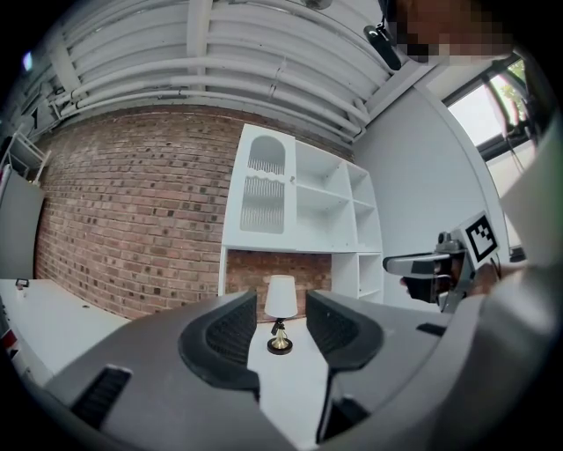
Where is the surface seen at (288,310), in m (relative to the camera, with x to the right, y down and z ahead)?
(0.038, 0.375, 0.522)

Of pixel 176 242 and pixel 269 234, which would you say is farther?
pixel 176 242

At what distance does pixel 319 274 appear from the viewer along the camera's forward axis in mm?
925

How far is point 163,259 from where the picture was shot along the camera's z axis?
0.615 metres

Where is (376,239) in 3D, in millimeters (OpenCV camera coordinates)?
(702, 105, 839)

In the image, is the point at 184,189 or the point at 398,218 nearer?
the point at 184,189

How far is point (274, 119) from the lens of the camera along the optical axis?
115.9cm

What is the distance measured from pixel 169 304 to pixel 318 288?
0.982 meters

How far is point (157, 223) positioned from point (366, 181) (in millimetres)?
1531

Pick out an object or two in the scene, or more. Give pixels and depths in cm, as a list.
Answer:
- lamp (280,299): 53.8 cm

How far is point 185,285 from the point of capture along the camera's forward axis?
630 millimetres

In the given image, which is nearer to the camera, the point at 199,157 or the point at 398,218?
the point at 199,157

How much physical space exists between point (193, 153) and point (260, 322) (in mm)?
1244

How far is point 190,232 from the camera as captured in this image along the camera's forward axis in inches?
27.79

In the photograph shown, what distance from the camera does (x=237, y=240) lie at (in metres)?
0.480

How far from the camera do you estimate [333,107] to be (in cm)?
120.4

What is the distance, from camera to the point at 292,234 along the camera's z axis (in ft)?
1.832

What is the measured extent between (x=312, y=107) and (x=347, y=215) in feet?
3.420
